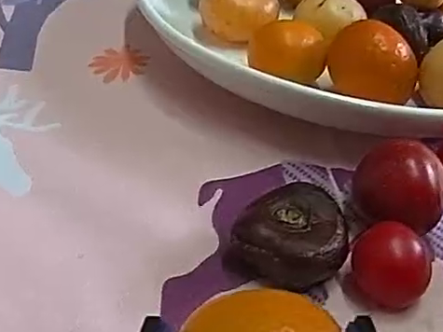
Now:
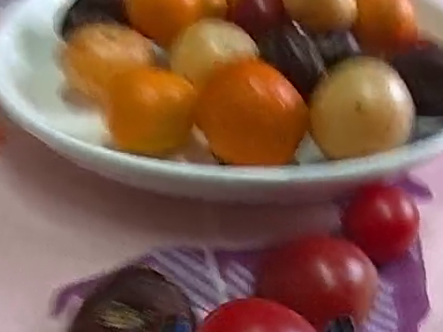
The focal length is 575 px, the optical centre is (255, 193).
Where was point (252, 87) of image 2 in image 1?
[377, 41]
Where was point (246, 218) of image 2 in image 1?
[357, 148]
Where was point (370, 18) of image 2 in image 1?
out of view
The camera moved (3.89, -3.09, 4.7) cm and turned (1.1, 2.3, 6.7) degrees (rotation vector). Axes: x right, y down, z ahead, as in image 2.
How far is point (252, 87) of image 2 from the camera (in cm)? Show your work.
Match in image 1: (377, 41)
Lens distortion: too large to triangulate
Depth ≈ 20.9 cm
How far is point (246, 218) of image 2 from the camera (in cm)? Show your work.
Match in image 1: (357, 148)
Lens distortion: small
Without the rotation = (357, 148) rotated by (-1.1, -2.3, -6.7) degrees = (328, 149)
Parallax in x = 328 - 246 = 82 px
Pixels from centre = 328 - 255 = 73 px
Depth = (focal length × move right - pixels from centre × move ahead) / parallax = (575 × 3.89 - 73 × 4.7) / 82 = (2236.75 - 343.1) / 82 = 1893.65 / 82 = 23.1 cm
